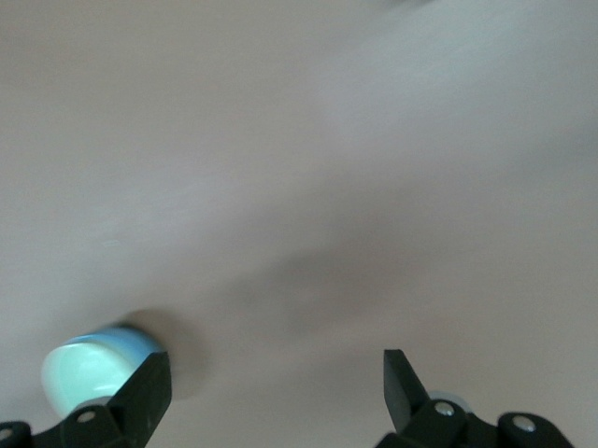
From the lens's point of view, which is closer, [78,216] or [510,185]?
[510,185]

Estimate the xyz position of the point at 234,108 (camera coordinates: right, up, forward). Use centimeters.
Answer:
(-6.9, 11.9, 36.9)

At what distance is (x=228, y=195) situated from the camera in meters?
0.395

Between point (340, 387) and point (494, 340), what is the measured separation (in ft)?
0.589

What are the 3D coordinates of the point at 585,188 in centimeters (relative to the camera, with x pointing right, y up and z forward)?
(25.2, 3.3, 31.7)

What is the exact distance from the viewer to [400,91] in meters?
0.330

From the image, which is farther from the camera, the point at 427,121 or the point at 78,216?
the point at 78,216

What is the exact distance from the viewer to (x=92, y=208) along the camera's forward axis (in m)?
0.441

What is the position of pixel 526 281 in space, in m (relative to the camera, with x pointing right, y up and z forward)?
(0.216, -0.054, 0.344)

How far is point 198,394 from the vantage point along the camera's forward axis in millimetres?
480

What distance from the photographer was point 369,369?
412 millimetres

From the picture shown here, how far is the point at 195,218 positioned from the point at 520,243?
33.8cm

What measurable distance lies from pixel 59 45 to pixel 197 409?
0.475 metres

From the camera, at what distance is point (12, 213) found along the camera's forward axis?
46.8 cm

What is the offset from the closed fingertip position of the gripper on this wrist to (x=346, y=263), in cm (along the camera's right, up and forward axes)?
(5.9, 1.9, 22.3)

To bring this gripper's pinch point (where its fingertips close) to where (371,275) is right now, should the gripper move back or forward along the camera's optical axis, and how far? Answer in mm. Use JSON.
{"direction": "forward", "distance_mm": 220}

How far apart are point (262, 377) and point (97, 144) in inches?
13.48

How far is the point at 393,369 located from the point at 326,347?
299 mm

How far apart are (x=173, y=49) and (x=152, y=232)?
205 millimetres

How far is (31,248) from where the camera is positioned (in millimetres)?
481

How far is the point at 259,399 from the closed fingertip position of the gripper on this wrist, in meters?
0.340

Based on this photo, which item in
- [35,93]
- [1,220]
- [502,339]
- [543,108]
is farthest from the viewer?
[1,220]

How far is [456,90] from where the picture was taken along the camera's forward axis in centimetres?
31.9

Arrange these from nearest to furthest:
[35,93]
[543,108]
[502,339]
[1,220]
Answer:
1. [543,108]
2. [502,339]
3. [35,93]
4. [1,220]

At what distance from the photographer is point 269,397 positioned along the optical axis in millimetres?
456

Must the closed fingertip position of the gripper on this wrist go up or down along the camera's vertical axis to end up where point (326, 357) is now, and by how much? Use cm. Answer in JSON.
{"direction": "down", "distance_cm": 9.4}

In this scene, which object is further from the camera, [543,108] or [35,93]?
[35,93]
